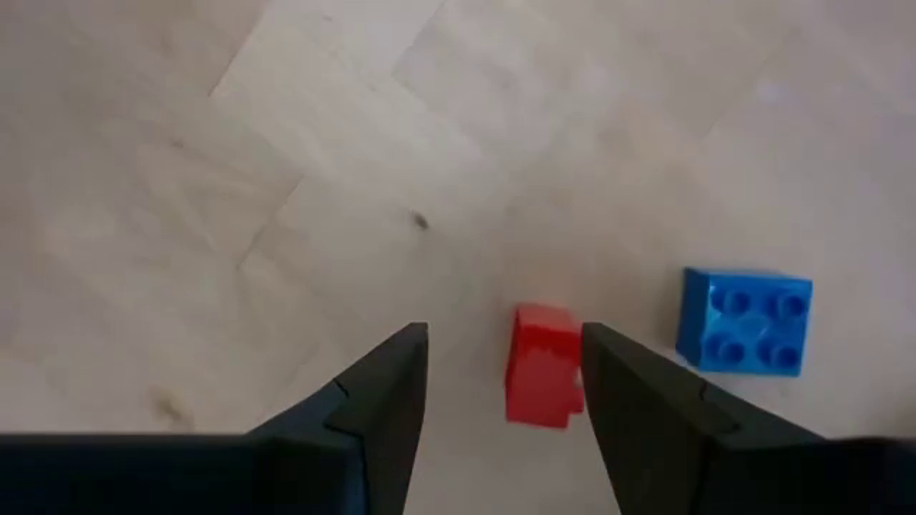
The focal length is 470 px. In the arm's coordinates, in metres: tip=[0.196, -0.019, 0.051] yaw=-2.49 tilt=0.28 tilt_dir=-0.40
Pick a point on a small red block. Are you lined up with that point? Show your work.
Small red block: at (544, 382)
Going straight down, the gripper lands at: (513, 292)
Error right in the image ≈ 0.010 m
Error up in the image ≈ -0.024 m
Image right, in the arm's axes = (cos(yaw), sin(yaw)) = (cos(-2.49), sin(-2.49)) = (-0.795, -0.606)
Image up, in the arm's axes = (-sin(yaw), cos(yaw)) = (0.606, -0.795)
Move = error right * image right + error up * image up = 0.010 * (-0.795, -0.606) + (-0.024) * (0.606, -0.795) = (-0.022, 0.013) m
New position = tip + move = (0.196, -0.019) + (-0.022, 0.013) = (0.174, -0.006) m
Length of the move = sqrt((-0.022)^2 + 0.013^2) = 0.026 m
Lined up (within 0.02 m)? 0.026 >= 0.02, so no
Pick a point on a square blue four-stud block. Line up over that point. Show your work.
Square blue four-stud block: at (744, 321)
Going straight down, the gripper lands at: (513, 292)
Error right in the image ≈ 0.071 m
Error up in the image ≈ -0.004 m
Image right, in the arm's axes = (cos(yaw), sin(yaw)) = (cos(-2.49), sin(-2.49)) = (-0.795, -0.606)
Image up, in the arm's axes = (-sin(yaw), cos(yaw)) = (0.606, -0.795)
Move = error right * image right + error up * image up = 0.071 * (-0.795, -0.606) + (-0.004) * (0.606, -0.795) = (-0.059, -0.040) m
New position = tip + move = (0.196, -0.019) + (-0.059, -0.040) = (0.137, -0.059) m
Length of the move = sqrt((-0.059)^2 + (-0.040)^2) = 0.071 m
Lined up before the move (within 0.02 m)? 0.071 >= 0.02, so no
